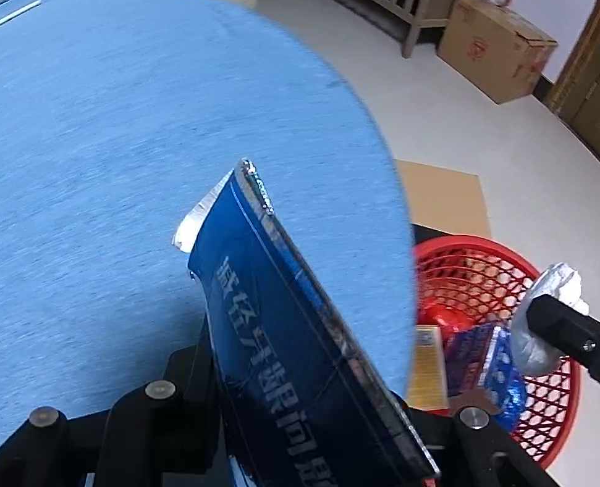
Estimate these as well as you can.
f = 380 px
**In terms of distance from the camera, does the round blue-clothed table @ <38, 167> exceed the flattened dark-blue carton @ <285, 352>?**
Yes.

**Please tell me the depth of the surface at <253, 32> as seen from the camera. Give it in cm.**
40.3 cm.

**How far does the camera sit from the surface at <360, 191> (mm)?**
287 mm.

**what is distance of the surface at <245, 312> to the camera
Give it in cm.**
8.0 cm.

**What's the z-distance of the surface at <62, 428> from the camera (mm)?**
59 mm.

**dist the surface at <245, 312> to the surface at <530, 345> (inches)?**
6.1 in.

